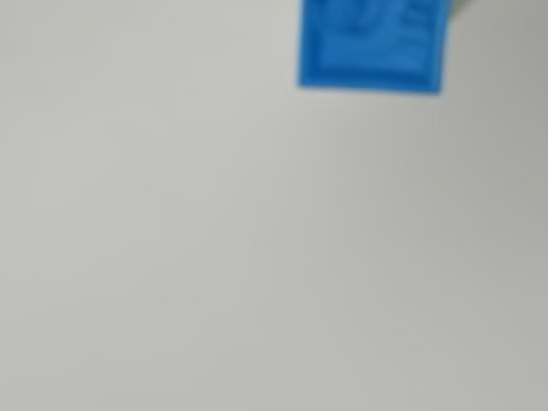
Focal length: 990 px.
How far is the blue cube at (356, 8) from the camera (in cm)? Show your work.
Real size ≈ 5.2 cm
Edges: (304, 5), (449, 14)
Apparent size = √((449 - 304)² + (14 - 5)²) = 145 px
Depth = focal length · real size / apparent size = 990 · 5.2 / 145 = 35.5 cm
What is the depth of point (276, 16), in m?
0.464
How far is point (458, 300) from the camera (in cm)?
50.8
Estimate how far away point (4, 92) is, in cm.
47.8
